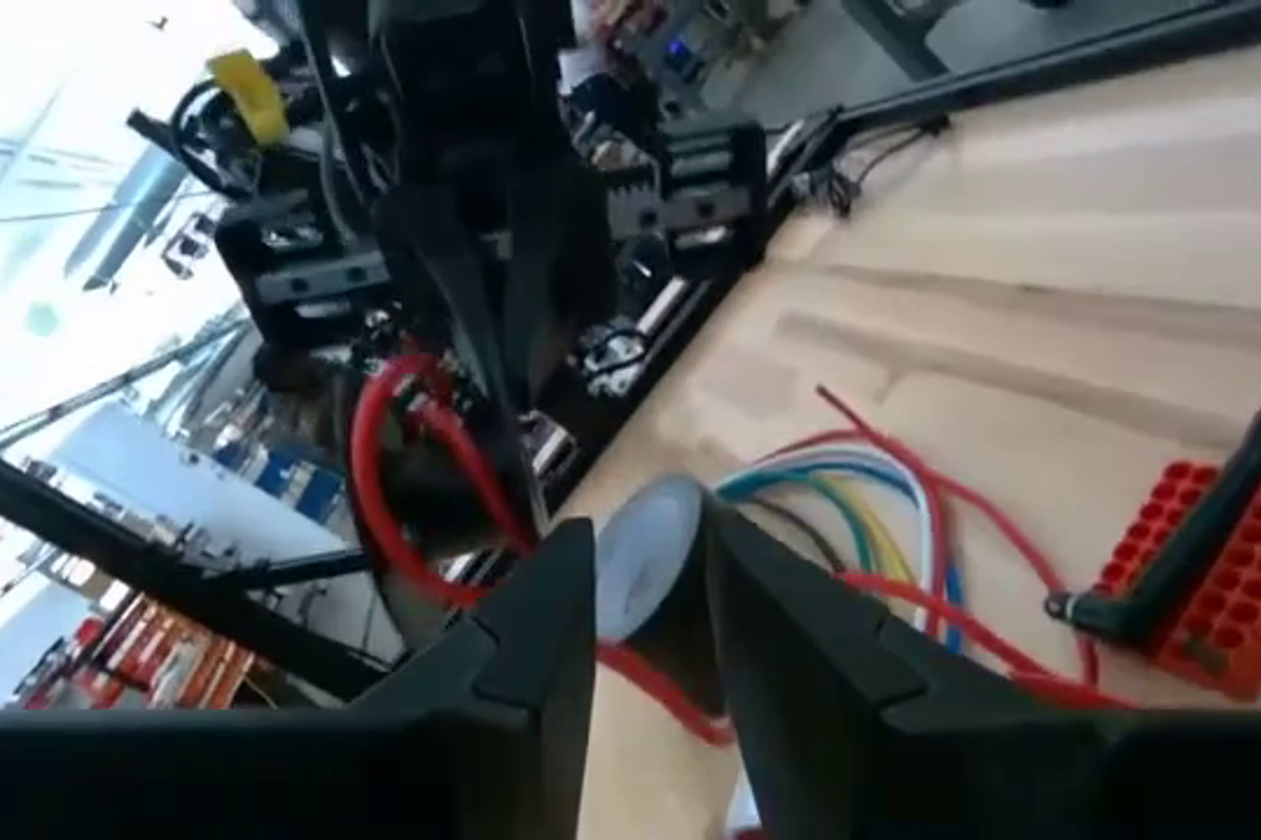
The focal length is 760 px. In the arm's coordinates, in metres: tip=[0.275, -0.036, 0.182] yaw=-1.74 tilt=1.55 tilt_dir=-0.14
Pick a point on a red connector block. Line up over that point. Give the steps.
Red connector block: at (1229, 633)
Spot straight below the gripper: below the picture
Gap right in the picture ≈ 0.046 m
Gap up in the picture ≈ 0.072 m
Picture right, in the arm's axes = (cos(yaw), sin(yaw)) = (cos(-1.74), sin(-1.74)) = (-0.168, -0.986)
Picture up, in the arm's axes = (-sin(yaw), cos(yaw)) = (0.986, -0.168)
Move = gap right * picture right + gap up * picture up = 0.046 * (-0.168, -0.986) + 0.072 * (0.986, -0.168) = (0.063, -0.057) m
New position = tip + move = (0.275, -0.036) + (0.063, -0.057) = (0.338, -0.093) m
Distance to move = sqrt(0.063^2 + (-0.057)^2) = 0.085 m
Lined up to begin with (within 0.02 m)? 0.085 >= 0.02, so no
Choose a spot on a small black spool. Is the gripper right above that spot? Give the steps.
Small black spool: at (659, 544)
Spot straight below the gripper: below the picture
Gap right in the picture ≈ -0.098 m
Gap up in the picture ≈ 0.231 m
Picture right, in the arm's axes = (cos(yaw), sin(yaw)) = (cos(-1.74), sin(-1.74)) = (-0.168, -0.986)
Picture up, in the arm's axes = (-sin(yaw), cos(yaw)) = (0.986, -0.168)
Move = gap right * picture right + gap up * picture up = -0.098 * (-0.168, -0.986) + 0.231 * (0.986, -0.168) = (0.244, 0.058) m
New position = tip + move = (0.275, -0.036) + (0.244, 0.058) = (0.519, 0.022) m
Distance to move = sqrt(0.244^2 + 0.058^2) = 0.251 m
Lined up (within 0.02 m)? 0.251 >= 0.02, so no
